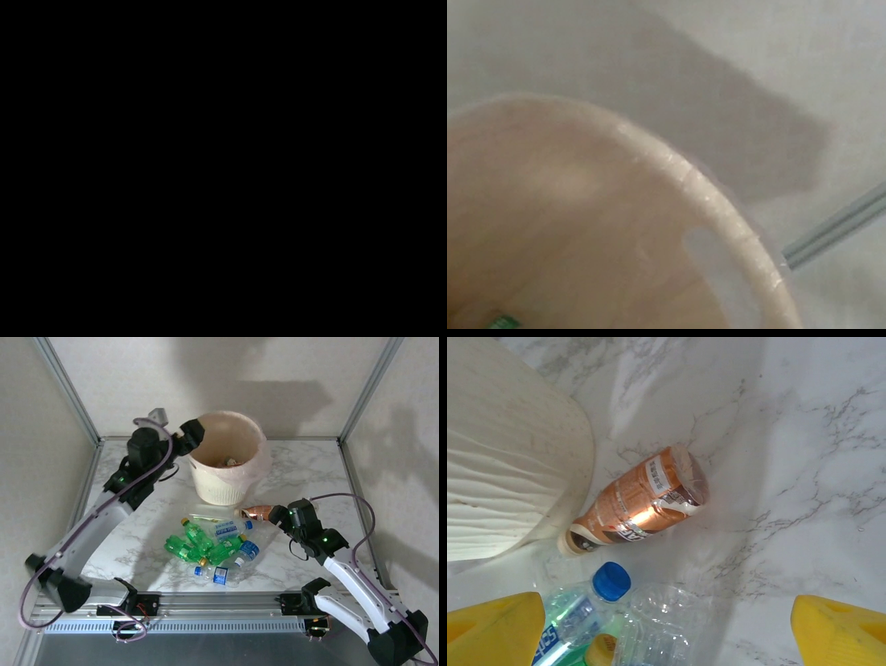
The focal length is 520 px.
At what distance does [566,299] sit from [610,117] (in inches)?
6.84

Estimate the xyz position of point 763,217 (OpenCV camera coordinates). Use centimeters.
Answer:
(15.7, 8.5, 82.3)

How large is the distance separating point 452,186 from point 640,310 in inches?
7.03

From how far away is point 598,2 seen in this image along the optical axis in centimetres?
47.5

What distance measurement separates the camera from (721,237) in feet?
1.188

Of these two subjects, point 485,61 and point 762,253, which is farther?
point 485,61

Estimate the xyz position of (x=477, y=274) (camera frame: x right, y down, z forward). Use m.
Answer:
(-0.142, 0.083, 0.398)

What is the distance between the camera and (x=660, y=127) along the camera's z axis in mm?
619

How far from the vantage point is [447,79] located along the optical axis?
1.696 feet

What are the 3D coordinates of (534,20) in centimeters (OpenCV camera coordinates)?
(-11.8, -12.9, 47.9)

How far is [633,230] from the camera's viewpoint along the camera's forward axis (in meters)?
0.388

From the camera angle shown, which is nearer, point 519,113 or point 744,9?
point 519,113

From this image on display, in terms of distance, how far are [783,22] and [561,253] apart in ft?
1.033

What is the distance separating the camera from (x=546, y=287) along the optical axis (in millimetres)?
421

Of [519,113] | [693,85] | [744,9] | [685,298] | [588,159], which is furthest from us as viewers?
[693,85]

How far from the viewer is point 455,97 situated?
0.534 meters

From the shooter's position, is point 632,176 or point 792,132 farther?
point 792,132

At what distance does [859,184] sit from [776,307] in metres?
0.521

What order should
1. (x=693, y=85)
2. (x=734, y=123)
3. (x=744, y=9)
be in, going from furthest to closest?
(x=734, y=123), (x=693, y=85), (x=744, y=9)

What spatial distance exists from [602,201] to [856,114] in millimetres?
417

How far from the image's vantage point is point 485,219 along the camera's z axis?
35.5cm

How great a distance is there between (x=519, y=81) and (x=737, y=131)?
265 mm

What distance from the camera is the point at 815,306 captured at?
2.812 ft
